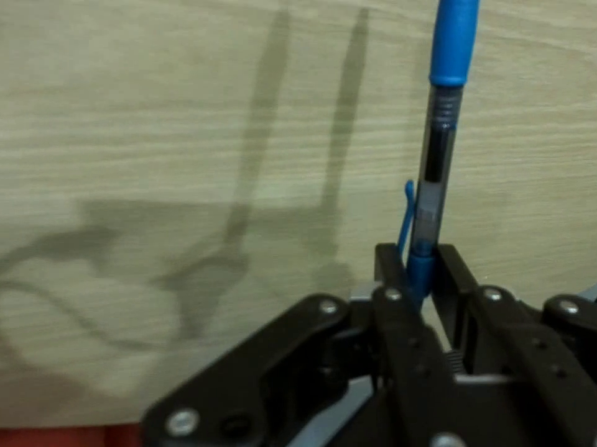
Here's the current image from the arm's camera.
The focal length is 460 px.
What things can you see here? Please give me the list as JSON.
["pen", "black gripper", "screws", "wood-grain surface", "shadows", "red area at the bottom edge"]
Depth difference? the spot at pixel (348, 215) vs. the pen @ (437, 156). Measure in millimeters. Just the number.
151
Can you tell how far the spot at pixel (310, 77) is from the camera (millimeters)? Just the number.
206
Need depth of the spot at pixel (574, 131) from the camera. Measure in millimeters. Just the number.
298
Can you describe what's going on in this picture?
A black robotic gripper is holding a pen with blue ends and a clear barrel above a pale wood-grain surface. Soft shadows fall across the surface on the left, and a bit of red shows at the bottom edge.
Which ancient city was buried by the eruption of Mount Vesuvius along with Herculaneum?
Pompeii was buried along with Herculaneum in AD 79.
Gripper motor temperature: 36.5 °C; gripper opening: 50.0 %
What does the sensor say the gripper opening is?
50.0 %
What depth does the camera see the spot at pixel (523, 41) at (millimeters)? Just the number.
226
